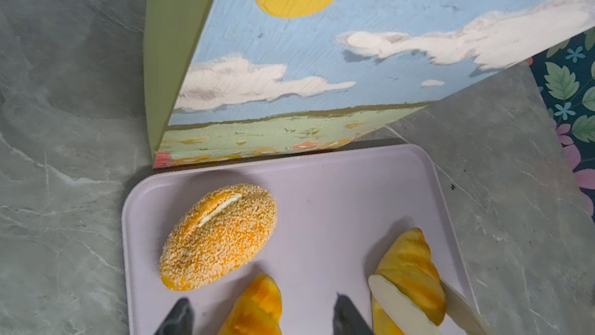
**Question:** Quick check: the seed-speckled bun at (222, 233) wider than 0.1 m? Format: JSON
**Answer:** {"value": false}

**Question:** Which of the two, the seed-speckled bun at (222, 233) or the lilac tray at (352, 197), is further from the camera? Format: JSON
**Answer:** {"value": "lilac tray"}

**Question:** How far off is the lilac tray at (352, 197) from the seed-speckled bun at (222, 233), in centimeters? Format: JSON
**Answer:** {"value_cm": 18.0}

